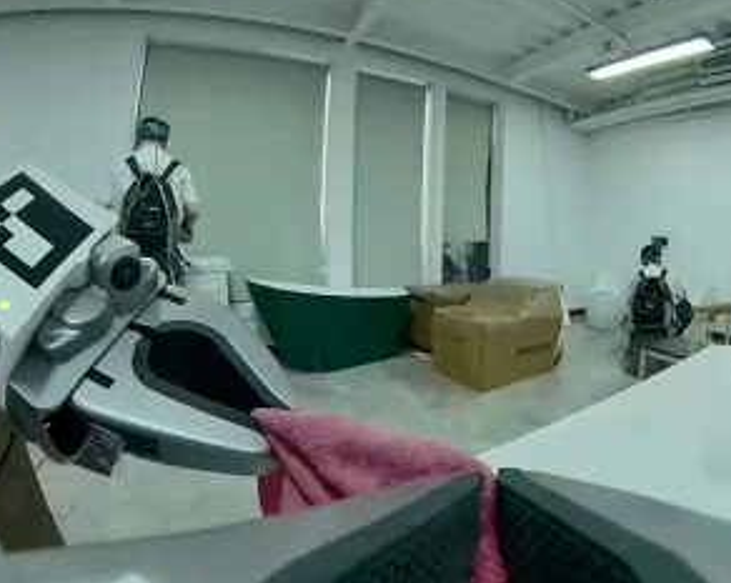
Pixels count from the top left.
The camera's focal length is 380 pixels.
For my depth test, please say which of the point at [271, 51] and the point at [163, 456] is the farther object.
point at [271, 51]

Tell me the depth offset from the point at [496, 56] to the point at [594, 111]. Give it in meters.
0.56

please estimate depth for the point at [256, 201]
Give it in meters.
3.52

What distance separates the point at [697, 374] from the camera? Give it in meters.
0.99

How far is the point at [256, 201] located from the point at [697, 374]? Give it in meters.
3.50

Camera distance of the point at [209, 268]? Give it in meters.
2.80

